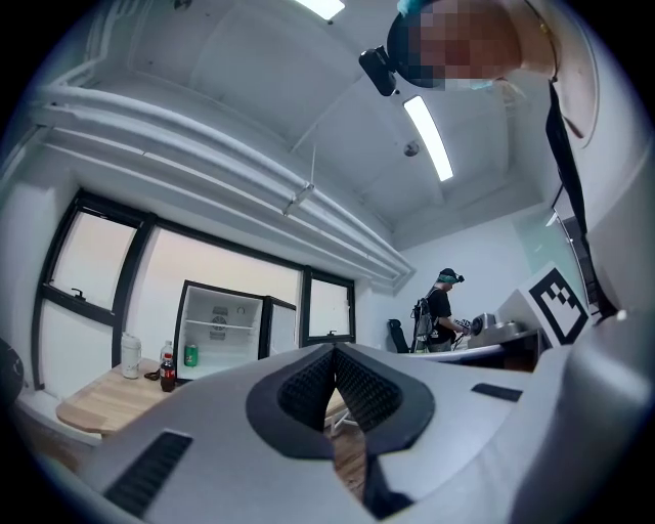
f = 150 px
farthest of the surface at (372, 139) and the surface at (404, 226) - The surface at (404, 226)
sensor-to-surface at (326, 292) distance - 2.02 meters
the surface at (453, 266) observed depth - 2.14 meters
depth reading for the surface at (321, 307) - 1.88 meters
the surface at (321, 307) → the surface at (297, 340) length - 0.52 meters
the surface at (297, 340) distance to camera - 1.50 meters
